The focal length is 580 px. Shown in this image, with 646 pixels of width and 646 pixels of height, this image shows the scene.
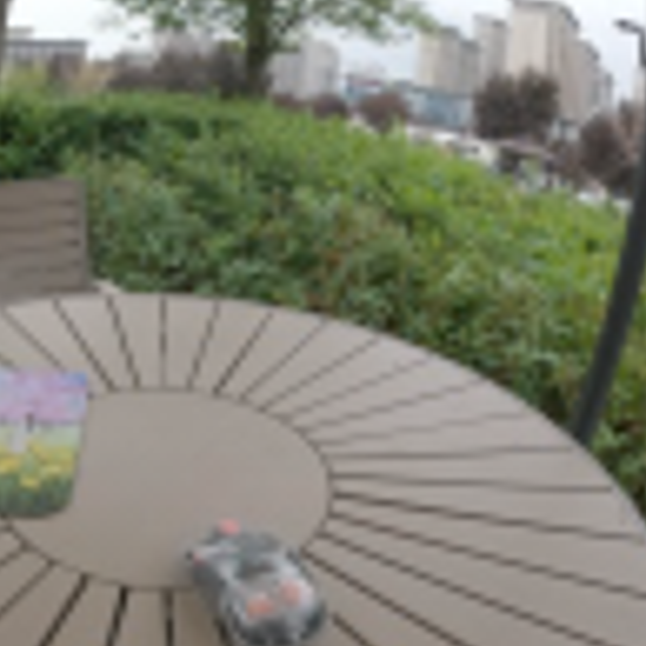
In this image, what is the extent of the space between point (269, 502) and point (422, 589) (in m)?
0.13

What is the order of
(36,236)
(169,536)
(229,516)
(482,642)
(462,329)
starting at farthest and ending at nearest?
1. (462,329)
2. (36,236)
3. (229,516)
4. (169,536)
5. (482,642)

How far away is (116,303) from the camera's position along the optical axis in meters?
0.73

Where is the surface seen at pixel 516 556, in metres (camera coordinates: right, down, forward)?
(0.145, 0.160, 0.383)

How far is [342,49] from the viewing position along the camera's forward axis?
5.84 m

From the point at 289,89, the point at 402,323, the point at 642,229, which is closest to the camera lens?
the point at 642,229

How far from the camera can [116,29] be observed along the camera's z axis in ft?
16.88

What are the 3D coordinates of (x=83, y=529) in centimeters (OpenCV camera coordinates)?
(-15.2, 12.8, 33.2)

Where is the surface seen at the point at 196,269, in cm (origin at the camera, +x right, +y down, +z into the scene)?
(-57.5, -26.0, 266.5)

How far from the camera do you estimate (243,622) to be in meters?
0.26

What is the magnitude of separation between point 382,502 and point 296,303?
192.2 centimetres

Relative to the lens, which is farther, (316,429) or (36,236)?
(36,236)

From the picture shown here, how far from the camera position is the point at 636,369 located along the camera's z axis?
1.64 meters

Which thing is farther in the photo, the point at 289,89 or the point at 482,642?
the point at 289,89

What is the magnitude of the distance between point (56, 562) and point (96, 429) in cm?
15.8

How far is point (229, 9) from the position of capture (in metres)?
5.64

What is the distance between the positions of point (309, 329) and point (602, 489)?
1.334 ft

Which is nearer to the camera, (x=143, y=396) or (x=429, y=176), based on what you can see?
(x=143, y=396)

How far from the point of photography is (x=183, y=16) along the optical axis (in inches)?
214.73

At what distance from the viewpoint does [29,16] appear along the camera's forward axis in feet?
14.70

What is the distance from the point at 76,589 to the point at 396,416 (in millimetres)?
353

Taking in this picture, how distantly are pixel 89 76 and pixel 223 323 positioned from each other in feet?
17.95

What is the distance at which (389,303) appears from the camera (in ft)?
7.06
